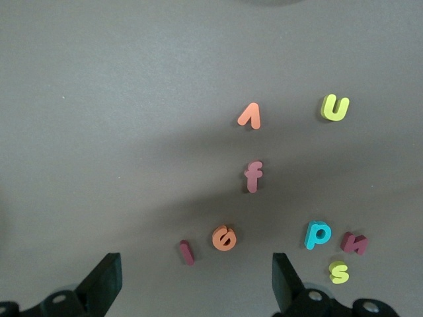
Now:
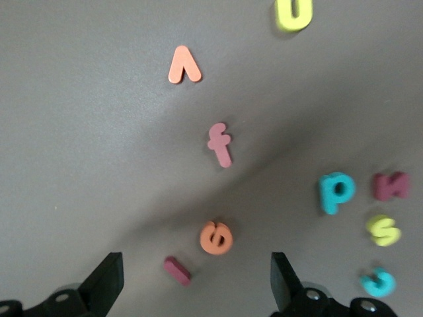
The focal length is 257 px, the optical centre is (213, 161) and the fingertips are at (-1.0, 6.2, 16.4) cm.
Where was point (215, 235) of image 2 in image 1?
[225, 236]
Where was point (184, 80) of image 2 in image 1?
[246, 125]
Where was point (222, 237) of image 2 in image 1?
[229, 239]
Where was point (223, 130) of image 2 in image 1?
[260, 167]
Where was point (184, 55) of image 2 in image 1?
[254, 109]
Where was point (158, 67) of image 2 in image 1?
[233, 110]
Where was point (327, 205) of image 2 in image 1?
[308, 242]
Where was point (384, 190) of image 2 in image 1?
[349, 245]
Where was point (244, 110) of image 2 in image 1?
[278, 158]
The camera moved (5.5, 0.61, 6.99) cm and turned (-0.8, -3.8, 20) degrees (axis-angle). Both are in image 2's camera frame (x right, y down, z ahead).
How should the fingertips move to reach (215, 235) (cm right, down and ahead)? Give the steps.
Match in image 1: (225, 236)
Lens distortion: small
With the camera's turn undone = (225, 236) rotated by (0.8, 3.8, -20) degrees = (266, 221)
Disparity in x = 266 - 215 = 51 px
Pixels from centre = 266 - 213 = 53 px
Depth = (focal length · move right - pixels from centre · move ahead) / disparity = (257 · 5.5 - 53 · 6.99) / 51 = (1413.5 - 370.47) / 51 = 1043.03 / 51 = 20.5 cm
Right of the camera = (x - centre x) · depth / focal length = (215 - 213) · 20.5 / 257 = 0.2 cm
Down from the camera = (y - centre y) · depth / focal length = (235 - 161) · 20.5 / 257 = 5.9 cm
Offset = (right, down, depth) - fingertips = (0.2, 5.9, 20.5) - (-1.0, 6.2, 16.4) = (1.2, -0.3, 4.1) cm
Would closing now pinch that exact spot? no
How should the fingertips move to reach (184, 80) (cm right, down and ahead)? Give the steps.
Match in image 1: (246, 125)
Lens distortion: small
With the camera's turn undone = (246, 125) rotated by (0.8, 3.8, -20) degrees = (248, 109)
Disparity in x = 248 - 184 = 64 px
Pixels from centre = 248 - 213 = 35 px
Depth = (focal length · move right - pixels from centre · move ahead) / disparity = (257 · 5.5 - 35 · 6.99) / 64 = (1413.5 - 244.65) / 64 = 1168.85 / 64 = 18.3 cm
Right of the camera = (x - centre x) · depth / focal length = (184 - 213) · 18.3 / 257 = -2.1 cm
Down from the camera = (y - centre y) · depth / focal length = (80 - 161) · 18.3 / 257 = -5.8 cm
Offset = (right, down, depth) - fingertips = (-2.1, -5.8, 18.3) - (-1.0, 6.2, 16.4) = (-1.1, -12.0, 1.9) cm
Would closing now pinch that exact spot? no
